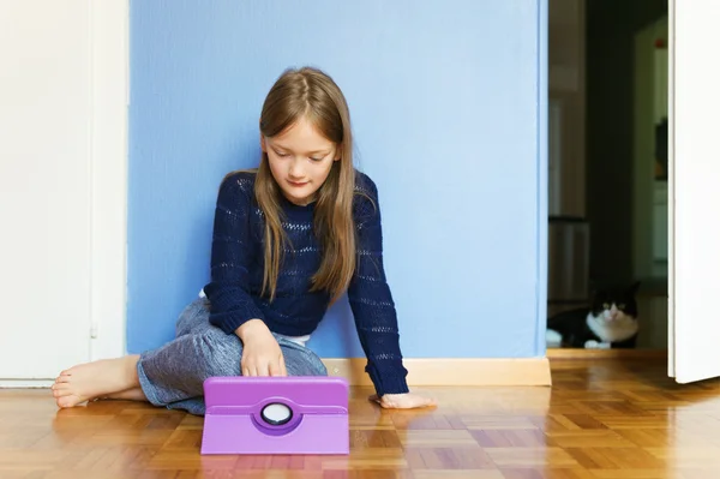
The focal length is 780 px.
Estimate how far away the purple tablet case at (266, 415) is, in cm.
109.3
